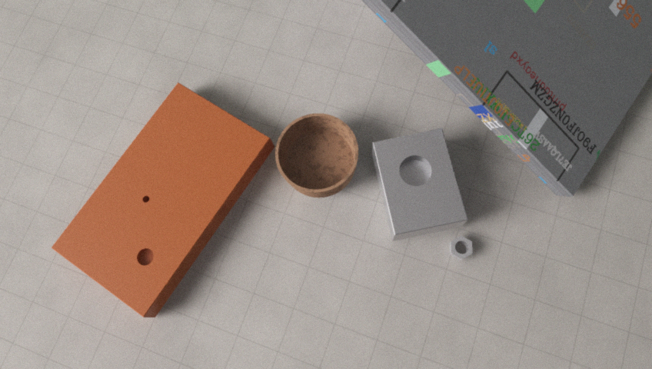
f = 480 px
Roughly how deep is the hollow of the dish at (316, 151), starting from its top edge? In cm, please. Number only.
2.0
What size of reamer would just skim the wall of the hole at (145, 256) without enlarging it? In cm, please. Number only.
1.1
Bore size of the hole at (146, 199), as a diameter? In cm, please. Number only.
0.5
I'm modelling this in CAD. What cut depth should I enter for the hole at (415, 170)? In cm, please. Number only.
0.9
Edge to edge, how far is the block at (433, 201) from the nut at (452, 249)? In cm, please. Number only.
0.6
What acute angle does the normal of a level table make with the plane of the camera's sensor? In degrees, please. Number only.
74
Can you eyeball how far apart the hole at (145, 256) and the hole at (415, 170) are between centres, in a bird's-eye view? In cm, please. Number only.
17.7
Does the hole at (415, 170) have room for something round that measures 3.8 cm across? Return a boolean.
false
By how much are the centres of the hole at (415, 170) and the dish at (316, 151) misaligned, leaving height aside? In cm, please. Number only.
6.3
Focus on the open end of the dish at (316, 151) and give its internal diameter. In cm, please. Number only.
5.0
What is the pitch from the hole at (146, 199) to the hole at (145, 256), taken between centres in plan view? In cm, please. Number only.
3.8
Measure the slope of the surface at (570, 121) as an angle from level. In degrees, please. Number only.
29
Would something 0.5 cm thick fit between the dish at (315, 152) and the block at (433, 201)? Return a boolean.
true
